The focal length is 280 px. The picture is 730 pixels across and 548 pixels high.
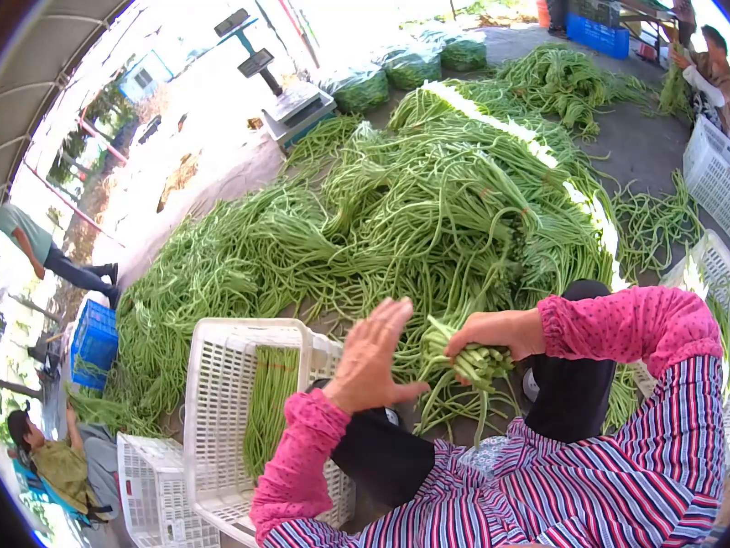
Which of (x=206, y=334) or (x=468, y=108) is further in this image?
(x=468, y=108)

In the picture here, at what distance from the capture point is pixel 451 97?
98.6cm

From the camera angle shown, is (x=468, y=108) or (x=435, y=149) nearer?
(x=435, y=149)

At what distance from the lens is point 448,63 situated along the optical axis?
140.4 centimetres

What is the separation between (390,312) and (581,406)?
1.129 ft

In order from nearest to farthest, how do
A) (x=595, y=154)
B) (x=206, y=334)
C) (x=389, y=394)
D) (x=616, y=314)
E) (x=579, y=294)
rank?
(x=616, y=314) → (x=389, y=394) → (x=579, y=294) → (x=206, y=334) → (x=595, y=154)

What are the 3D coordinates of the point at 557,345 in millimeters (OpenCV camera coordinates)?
(207, 78, 244)

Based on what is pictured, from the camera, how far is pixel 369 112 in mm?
1473

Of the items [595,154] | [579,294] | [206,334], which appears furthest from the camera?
[595,154]

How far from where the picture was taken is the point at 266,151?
164.4cm

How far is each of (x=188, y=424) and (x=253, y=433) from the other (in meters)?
0.246

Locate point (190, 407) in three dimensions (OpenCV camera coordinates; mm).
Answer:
(-508, 381, 625)

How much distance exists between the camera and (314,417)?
0.291 metres

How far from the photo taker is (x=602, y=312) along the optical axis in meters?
0.214

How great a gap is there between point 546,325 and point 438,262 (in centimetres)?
52.0

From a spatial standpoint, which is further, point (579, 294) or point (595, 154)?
point (595, 154)

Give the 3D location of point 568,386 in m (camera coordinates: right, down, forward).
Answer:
(0.294, 0.165, 0.305)

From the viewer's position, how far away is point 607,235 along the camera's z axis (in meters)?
0.611

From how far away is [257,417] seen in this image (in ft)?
2.654

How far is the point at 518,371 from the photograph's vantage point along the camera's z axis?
0.639 meters

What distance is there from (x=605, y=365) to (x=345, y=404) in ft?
1.266

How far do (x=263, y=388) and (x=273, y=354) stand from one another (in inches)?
5.03

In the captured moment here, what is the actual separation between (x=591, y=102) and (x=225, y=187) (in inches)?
86.31
